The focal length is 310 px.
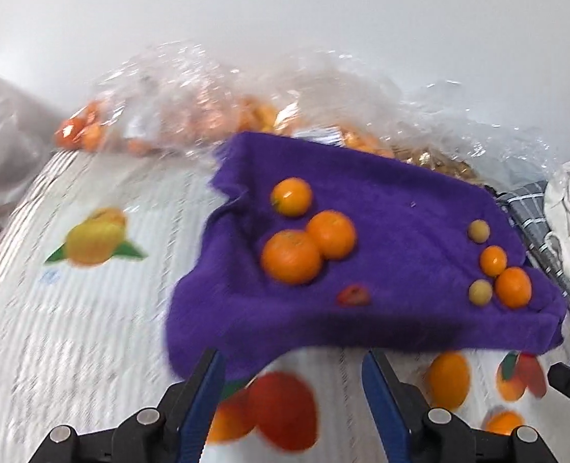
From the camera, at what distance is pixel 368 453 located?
14.8 centimetres

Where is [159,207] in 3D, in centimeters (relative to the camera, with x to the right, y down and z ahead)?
(-11.0, -2.4, 26.0)

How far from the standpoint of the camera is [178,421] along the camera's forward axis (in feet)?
0.219

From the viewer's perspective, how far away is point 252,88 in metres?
0.346

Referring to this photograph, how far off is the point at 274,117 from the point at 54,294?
11.02 inches

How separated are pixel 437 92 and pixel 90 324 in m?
0.442

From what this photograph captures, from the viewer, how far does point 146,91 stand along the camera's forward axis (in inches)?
11.29

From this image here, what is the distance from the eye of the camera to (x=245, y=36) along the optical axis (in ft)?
1.162

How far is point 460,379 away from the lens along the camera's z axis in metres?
0.165

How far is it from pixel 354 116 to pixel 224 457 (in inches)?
14.82

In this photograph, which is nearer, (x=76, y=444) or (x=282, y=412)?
(x=76, y=444)

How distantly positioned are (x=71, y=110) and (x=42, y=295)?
36.0cm

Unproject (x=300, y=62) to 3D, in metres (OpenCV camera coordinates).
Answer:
(0.017, -0.210, 0.347)

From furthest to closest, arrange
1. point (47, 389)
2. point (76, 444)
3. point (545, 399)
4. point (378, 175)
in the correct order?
1. point (378, 175)
2. point (545, 399)
3. point (47, 389)
4. point (76, 444)

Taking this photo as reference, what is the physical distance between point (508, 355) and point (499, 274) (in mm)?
83

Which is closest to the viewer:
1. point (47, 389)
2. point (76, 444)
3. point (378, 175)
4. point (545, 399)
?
point (76, 444)

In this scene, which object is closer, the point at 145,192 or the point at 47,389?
the point at 47,389

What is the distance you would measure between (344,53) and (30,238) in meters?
0.421

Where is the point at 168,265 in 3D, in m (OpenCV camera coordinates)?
(-0.086, 0.023, 0.219)

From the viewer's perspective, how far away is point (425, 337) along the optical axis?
19.4 centimetres

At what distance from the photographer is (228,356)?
161 mm

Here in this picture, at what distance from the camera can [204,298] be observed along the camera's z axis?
16.5 cm
